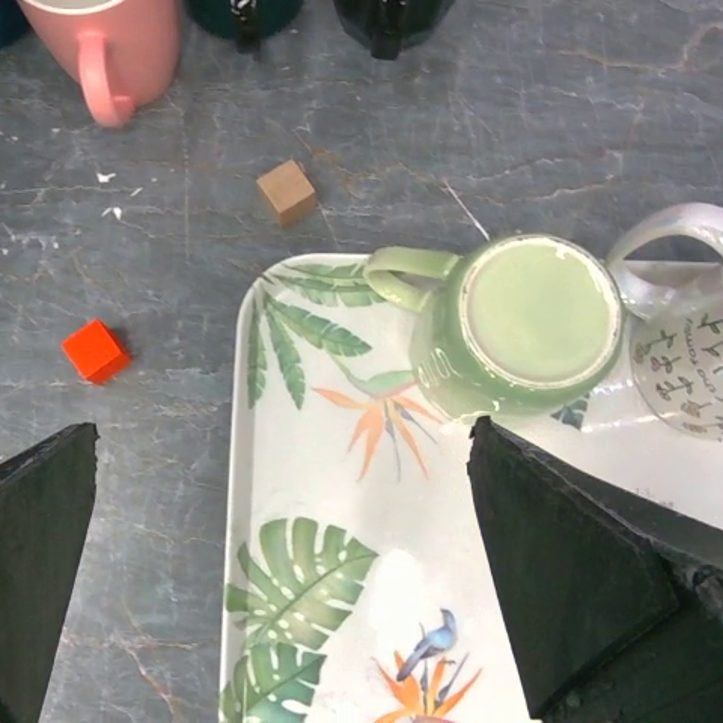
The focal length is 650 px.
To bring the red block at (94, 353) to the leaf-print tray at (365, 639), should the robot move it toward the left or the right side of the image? Right.
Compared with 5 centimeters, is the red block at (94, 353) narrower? Yes.
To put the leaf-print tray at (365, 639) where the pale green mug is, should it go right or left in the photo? Right.
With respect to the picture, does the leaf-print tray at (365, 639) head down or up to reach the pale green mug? Up.
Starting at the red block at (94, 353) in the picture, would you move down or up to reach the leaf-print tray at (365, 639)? Down.
